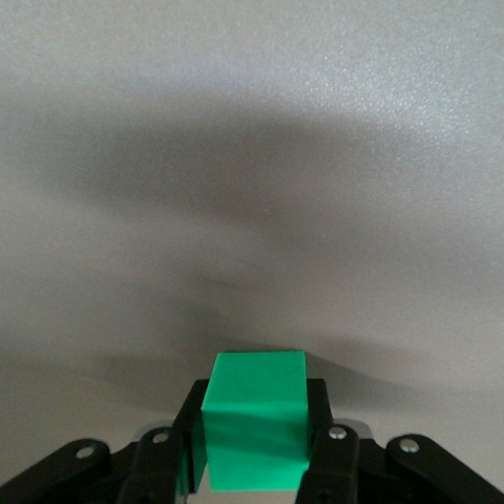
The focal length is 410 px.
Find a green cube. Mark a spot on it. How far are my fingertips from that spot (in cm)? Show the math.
Where the fingertips would meet: at (259, 401), depth ≈ 16.4 cm
Green cube: at (254, 408), depth ≈ 13.1 cm
Forward = object depth − fingertip depth = 13.1 − 16.4 = -3.3 cm
Right of the fingertips ≈ 0.1 cm
Down from the fingertips ≈ -1.0 cm
Straight-line distance = √(forward² + right² + down²) = √((-3.3)² + 0.1² + (-1.0)²) = 3.4 cm
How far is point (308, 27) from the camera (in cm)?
13.1
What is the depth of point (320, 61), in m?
0.13
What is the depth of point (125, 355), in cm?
17.0
